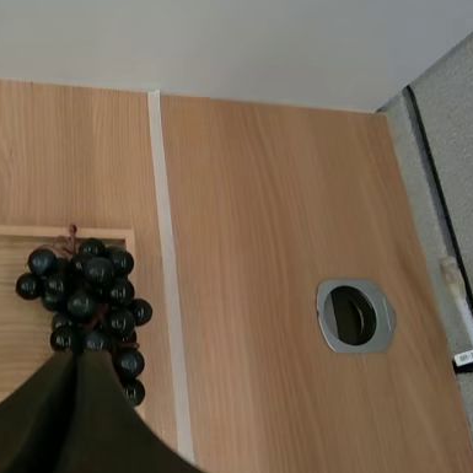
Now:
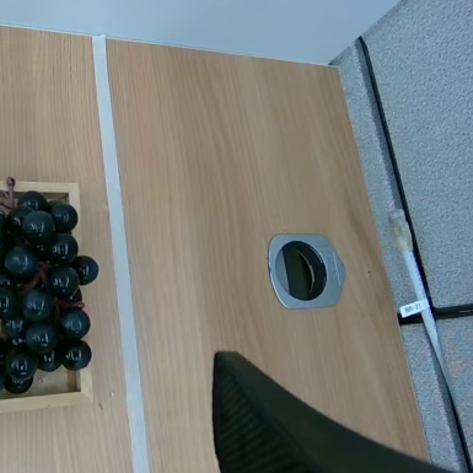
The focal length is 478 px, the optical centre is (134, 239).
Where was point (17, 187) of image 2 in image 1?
[78, 233]
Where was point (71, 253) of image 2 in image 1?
[128, 297]
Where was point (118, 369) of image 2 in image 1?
[169, 407]
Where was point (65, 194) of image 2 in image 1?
[122, 240]
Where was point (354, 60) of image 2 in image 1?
[402, 108]
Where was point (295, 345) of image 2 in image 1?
[344, 390]
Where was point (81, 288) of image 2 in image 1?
[136, 329]
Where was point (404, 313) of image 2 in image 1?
[459, 362]
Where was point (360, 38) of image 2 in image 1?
[408, 87]
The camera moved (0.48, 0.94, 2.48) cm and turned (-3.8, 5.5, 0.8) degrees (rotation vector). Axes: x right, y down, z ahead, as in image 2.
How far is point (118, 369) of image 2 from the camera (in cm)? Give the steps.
In image 1: (169, 407)
Lens distortion: small
Without the rotation = (169, 407) rotated by (3.8, -5.5, -0.8) degrees = (125, 372)
Shift in x = 125 - 118 = 7 px, too small to triangulate
Estimated depth ≈ 36.1 cm
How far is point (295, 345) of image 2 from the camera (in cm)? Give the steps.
In image 1: (344, 390)
Lens distortion: small
Without the rotation = (344, 390) rotated by (3.8, -5.5, -0.8) degrees = (290, 349)
Shift in x = 290 - 295 = -5 px, too small to triangulate
Estimated depth ≈ 41.4 cm
